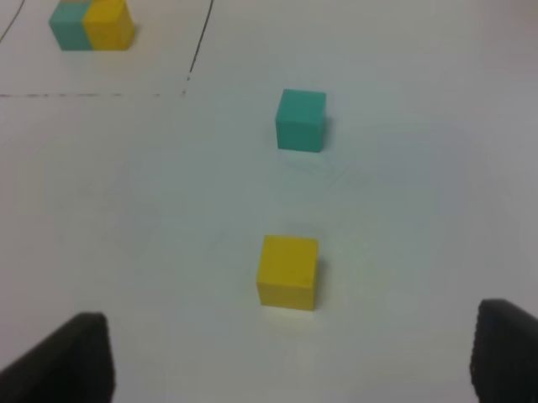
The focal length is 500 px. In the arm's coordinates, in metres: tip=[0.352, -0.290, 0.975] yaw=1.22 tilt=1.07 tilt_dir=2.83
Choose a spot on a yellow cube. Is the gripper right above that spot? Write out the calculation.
Yellow cube: pixel (287, 270)
Spot straight below the gripper: below the image
Error right in the image: about -0.002 m
Error up in the image: about 0.115 m
Image right, in the arm's axes = (cos(yaw), sin(yaw)) = (cos(1.22), sin(1.22)) = (0.344, 0.939)
Image up, in the arm's axes = (-sin(yaw), cos(yaw)) = (-0.939, 0.344)
Move = error right * image right + error up * image up = -0.002 * (0.344, 0.939) + 0.115 * (-0.939, 0.344) = (-0.109, 0.038) m
New position = tip + move = (0.352, -0.290) + (-0.109, 0.038) = (0.243, -0.252) m
Distance to move = sqrt((-0.109)^2 + 0.038^2) = 0.115 m
Lined up (within 0.02 m)? 0.115 >= 0.02, so no
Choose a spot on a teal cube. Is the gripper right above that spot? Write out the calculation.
Teal cube: pixel (302, 120)
Spot straight below the gripper: below the image
Error right in the image: about 0.014 m
Error up in the image: about 0.254 m
Image right, in the arm's axes = (cos(yaw), sin(yaw)) = (cos(1.22), sin(1.22)) = (0.344, 0.939)
Image up, in the arm's axes = (-sin(yaw), cos(yaw)) = (-0.939, 0.344)
Move = error right * image right + error up * image up = 0.014 * (0.344, 0.939) + 0.254 * (-0.939, 0.344) = (-0.234, 0.101) m
New position = tip + move = (0.352, -0.290) + (-0.234, 0.101) = (0.118, -0.189) m
Distance to move = sqrt((-0.234)^2 + 0.101^2) = 0.255 m
Lined up (within 0.02 m)? 0.255 >= 0.02, so no
